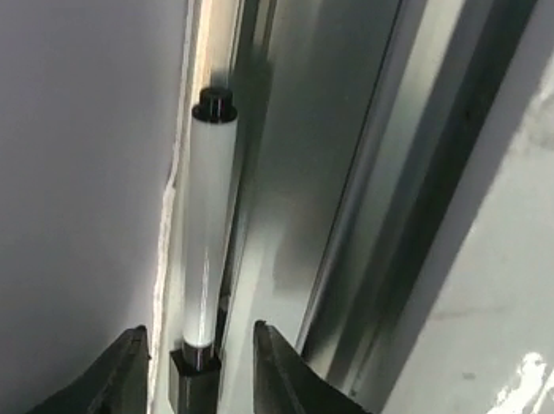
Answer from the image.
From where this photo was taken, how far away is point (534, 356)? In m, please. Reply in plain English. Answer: From the lens, point (534, 356) is about 0.097 m away.
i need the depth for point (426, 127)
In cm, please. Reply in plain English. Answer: Along the camera's viewing axis, point (426, 127) is 10.2 cm out.
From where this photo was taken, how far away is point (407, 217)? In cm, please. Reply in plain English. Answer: In camera coordinates, point (407, 217) has a depth of 11.1 cm.
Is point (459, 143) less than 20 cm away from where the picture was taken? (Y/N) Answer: Y
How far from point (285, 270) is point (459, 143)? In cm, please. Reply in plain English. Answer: distance from point (459, 143) to point (285, 270) is roughly 6.4 cm
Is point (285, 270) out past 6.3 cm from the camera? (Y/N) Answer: Y
